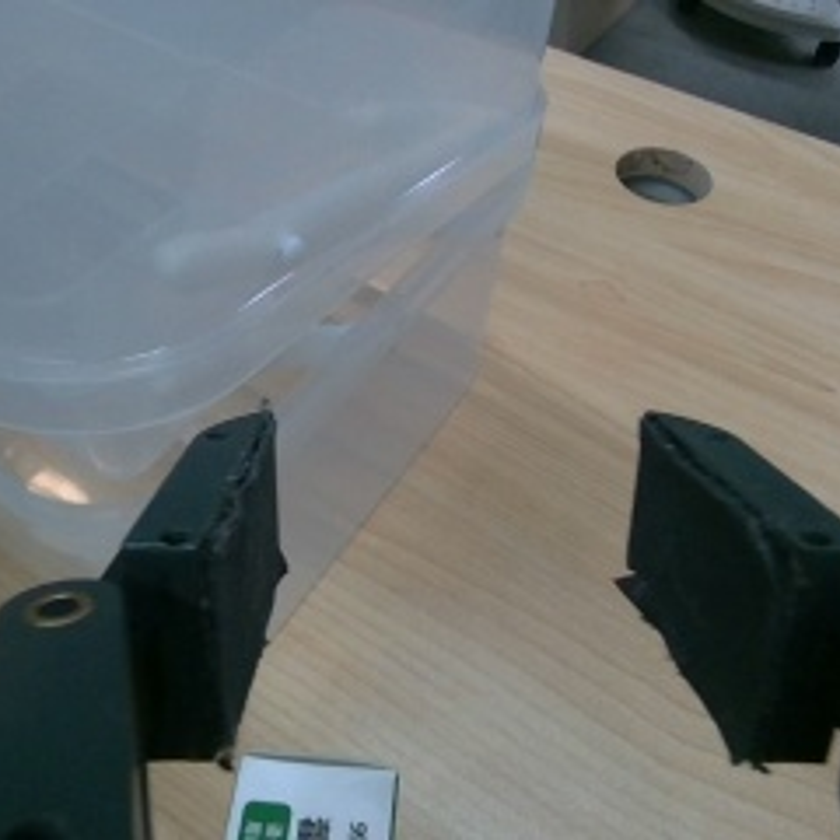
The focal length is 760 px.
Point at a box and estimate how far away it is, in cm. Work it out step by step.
Position in the image: (306, 796)
Edges: (236, 798), (393, 798)
Size in pixels = 393 − 236 = 157 px
Actual size ≈ 2.6 cm
Distance from the camera = focal length × actual size / size in pixels = 760 × 2.6 / 157 = 12.6 cm
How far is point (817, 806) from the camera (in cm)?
21.3
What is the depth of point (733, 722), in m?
0.079
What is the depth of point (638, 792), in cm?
21.4
